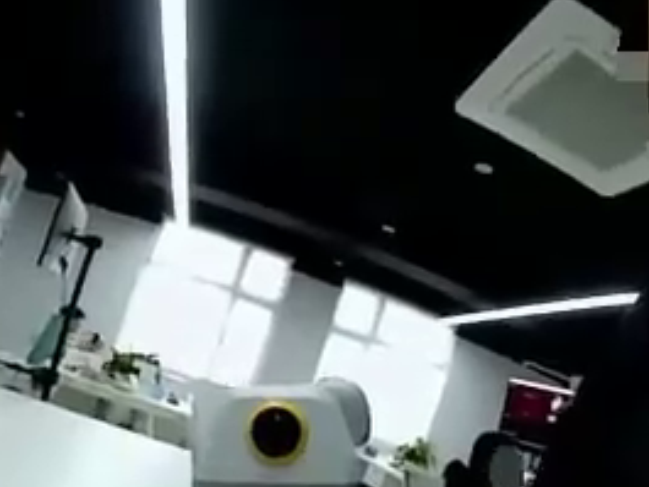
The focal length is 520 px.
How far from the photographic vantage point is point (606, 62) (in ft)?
5.371

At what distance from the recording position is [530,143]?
89.03 inches

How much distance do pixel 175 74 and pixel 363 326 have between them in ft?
11.804

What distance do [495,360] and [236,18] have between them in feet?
15.882

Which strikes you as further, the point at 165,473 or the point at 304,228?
the point at 304,228

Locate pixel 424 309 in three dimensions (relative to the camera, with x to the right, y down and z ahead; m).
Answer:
(1.118, 0.691, 5.675)

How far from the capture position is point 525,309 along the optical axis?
15.354 ft

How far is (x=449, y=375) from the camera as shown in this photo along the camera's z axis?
5.658 m

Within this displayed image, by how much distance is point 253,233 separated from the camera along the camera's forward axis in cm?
545.8

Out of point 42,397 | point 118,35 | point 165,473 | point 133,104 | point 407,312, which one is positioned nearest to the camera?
point 165,473

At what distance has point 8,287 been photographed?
456.2cm

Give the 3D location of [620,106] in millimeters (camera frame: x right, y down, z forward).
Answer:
(1189, -624, 1797)

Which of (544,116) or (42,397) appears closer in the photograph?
(42,397)

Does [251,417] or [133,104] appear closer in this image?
[251,417]

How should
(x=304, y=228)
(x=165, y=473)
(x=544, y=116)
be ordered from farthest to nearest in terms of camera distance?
1. (x=304, y=228)
2. (x=544, y=116)
3. (x=165, y=473)

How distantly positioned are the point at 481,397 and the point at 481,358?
454 mm

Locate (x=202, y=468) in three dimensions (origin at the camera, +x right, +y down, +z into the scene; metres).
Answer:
(-0.054, 0.100, 0.211)

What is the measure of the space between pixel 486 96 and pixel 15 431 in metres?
2.130

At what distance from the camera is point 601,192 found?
235.8 cm

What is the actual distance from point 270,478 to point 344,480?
0.108ft

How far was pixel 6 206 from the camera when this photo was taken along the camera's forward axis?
433.0cm

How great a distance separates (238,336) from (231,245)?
39.28 inches

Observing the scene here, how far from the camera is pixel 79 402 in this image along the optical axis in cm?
370.0
